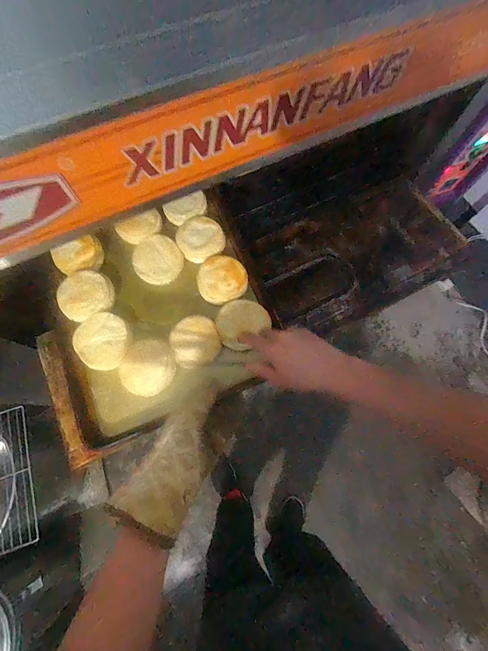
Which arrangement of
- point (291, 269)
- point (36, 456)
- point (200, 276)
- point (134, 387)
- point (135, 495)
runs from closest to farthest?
point (135, 495) < point (134, 387) < point (200, 276) < point (291, 269) < point (36, 456)

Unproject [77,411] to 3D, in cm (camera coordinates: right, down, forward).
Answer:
(-30.4, 15.7, 51.9)

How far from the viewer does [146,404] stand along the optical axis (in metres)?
0.55

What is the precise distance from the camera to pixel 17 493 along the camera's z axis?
0.88 metres

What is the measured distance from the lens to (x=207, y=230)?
60.4 centimetres

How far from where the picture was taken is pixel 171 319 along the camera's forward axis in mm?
588

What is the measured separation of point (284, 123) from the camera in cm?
32.6

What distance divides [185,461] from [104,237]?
517 millimetres

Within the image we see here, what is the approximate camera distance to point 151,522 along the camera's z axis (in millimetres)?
371

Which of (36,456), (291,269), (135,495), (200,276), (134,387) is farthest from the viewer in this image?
(36,456)

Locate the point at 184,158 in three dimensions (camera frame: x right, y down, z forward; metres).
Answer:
(-0.064, -0.179, 0.305)

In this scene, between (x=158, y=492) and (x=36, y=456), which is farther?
(x=36, y=456)

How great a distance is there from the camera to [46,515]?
885 mm

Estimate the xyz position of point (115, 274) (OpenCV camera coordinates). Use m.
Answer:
(-0.286, -0.113, 0.633)

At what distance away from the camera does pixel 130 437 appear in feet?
1.76

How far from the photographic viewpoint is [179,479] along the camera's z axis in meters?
0.41

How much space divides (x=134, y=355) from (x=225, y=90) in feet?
1.37

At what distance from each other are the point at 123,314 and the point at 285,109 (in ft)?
1.53

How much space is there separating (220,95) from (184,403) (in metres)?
0.41

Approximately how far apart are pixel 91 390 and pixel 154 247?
31.1 cm

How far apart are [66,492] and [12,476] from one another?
0.560 feet

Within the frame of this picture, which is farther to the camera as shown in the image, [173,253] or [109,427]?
[173,253]
